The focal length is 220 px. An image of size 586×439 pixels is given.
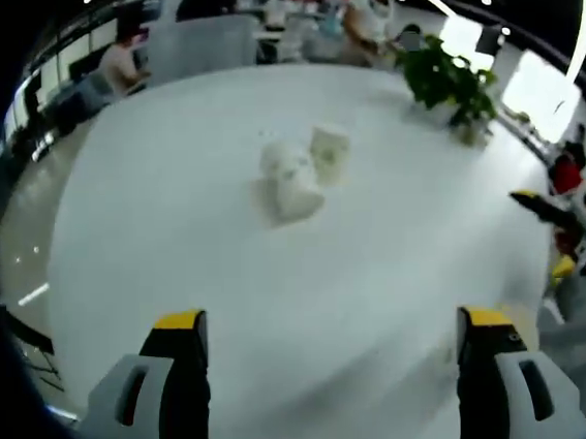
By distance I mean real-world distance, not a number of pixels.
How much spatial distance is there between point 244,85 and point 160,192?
0.485 metres

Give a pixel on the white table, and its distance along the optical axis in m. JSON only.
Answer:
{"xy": [159, 233], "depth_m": 0.248}

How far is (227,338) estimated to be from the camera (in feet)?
0.606

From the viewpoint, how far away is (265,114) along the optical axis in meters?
0.460

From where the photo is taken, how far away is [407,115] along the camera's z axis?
0.585 meters

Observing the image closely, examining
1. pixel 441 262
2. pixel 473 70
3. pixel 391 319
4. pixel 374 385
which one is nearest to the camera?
pixel 374 385

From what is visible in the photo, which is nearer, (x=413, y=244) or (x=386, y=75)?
(x=413, y=244)

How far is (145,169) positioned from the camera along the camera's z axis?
1.050 feet

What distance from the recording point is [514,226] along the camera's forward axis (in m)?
0.317

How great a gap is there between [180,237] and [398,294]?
27.0 cm

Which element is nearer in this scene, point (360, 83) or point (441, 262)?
point (441, 262)

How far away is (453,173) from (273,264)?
1.479 ft

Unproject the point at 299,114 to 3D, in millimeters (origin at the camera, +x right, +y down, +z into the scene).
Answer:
(8, -245, 474)

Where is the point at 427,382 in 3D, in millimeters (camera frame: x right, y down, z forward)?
(135, 178, 154)

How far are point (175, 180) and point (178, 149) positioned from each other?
9.0 cm

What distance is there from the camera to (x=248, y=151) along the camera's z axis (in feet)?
1.192

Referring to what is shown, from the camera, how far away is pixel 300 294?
0.220m

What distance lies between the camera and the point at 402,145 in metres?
0.443
